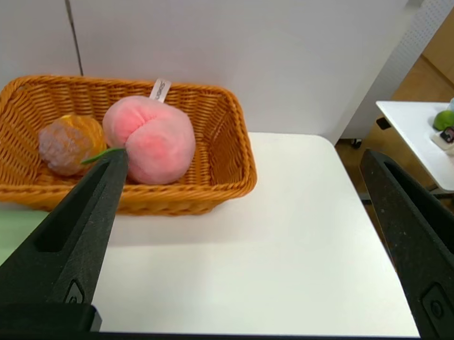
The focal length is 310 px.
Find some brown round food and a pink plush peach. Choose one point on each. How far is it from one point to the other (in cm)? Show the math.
Brown round food: at (69, 142), depth ≈ 34.2 cm
Pink plush peach: at (152, 137), depth ≈ 34.4 cm
Difference in the image plane ≈ 9.2 cm
Depth difference = 34.4 − 34.2 = 0.2 cm
Distance = √(difference in the image plane² + depth difference²) = √(9.2² + 0.2²) = 9.2 cm
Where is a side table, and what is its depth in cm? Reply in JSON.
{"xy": [412, 127], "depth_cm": 108.7}
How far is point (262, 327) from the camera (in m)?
0.320
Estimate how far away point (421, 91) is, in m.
2.388
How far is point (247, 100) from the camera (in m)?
0.477
